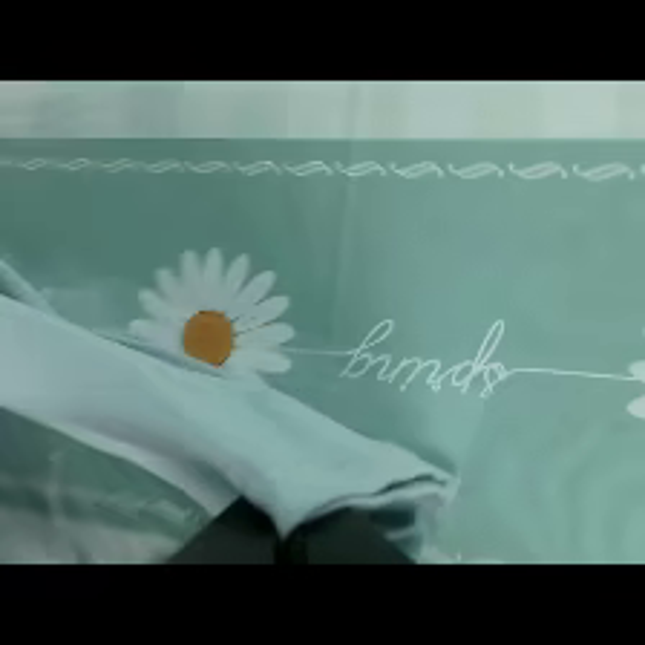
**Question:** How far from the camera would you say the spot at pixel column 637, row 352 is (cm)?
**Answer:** 37.6cm

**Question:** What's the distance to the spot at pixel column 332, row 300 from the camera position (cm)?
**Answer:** 43.0cm

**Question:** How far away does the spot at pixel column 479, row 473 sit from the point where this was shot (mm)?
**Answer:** 402mm

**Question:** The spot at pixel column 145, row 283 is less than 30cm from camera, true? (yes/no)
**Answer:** No

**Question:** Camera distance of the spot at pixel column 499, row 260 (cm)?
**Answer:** 40.1cm

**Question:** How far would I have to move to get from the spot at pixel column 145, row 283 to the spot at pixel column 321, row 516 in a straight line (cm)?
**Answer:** 34.4cm

